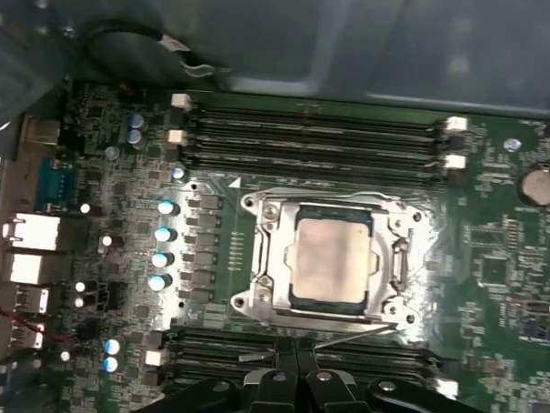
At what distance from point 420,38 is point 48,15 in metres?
0.152

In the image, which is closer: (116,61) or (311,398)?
(311,398)

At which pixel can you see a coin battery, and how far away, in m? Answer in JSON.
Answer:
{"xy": [538, 185], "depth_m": 0.199}

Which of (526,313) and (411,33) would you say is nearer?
(411,33)

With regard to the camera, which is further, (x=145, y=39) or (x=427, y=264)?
(x=427, y=264)

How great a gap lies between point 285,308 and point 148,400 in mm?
90

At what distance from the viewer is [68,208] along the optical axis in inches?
7.94

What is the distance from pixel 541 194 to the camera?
0.198 metres

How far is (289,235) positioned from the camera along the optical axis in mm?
195

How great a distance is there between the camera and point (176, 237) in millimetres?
201

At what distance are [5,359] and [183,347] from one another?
0.087 meters

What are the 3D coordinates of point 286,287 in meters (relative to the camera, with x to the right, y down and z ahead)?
(0.006, 0.043, 0.192)

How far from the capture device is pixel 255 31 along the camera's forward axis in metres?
0.157

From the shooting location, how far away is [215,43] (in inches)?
6.65

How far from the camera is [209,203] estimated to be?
0.197m

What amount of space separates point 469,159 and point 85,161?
220mm

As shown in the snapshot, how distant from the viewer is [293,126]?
207 millimetres

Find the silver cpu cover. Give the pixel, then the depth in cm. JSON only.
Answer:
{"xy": [271, 256], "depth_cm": 19.5}

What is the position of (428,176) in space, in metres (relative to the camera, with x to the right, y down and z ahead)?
(0.085, -0.017, 0.202)
